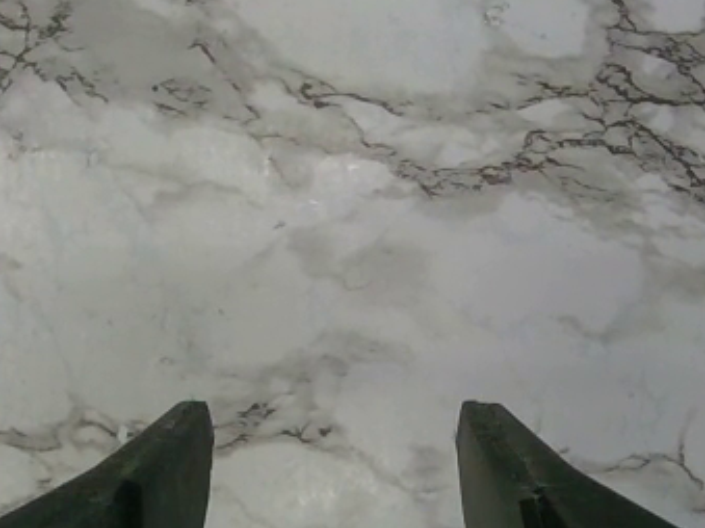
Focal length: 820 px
How far off is the spot at (86, 23) from whoever took this picture?
a) 0.110 m b) 0.235 m c) 0.501 m d) 0.052 m
Answer: b
Depth to the spot at (294, 285), please.
a) 0.505 m b) 0.245 m
Answer: b
Find the depth of the spot at (71, 339).
a) 0.108 m b) 0.237 m
Answer: b
What distance separates the spot at (302, 281) from the camera?
a) 0.245 m b) 0.141 m
Answer: a
When you look at this picture and think about how far things are from the camera, which would you say is nearer, the spot at (150, 499) or the spot at (618, 77)?
a) the spot at (150, 499) b) the spot at (618, 77)
Answer: a
Work out how far the spot at (82, 23) is from the camera's viewpoint.
a) 0.037 m b) 0.235 m c) 0.068 m d) 0.126 m
Answer: b
How far is the spot at (86, 23) located from the spot at (302, 281)?
a) 0.095 m b) 0.140 m
Answer: a
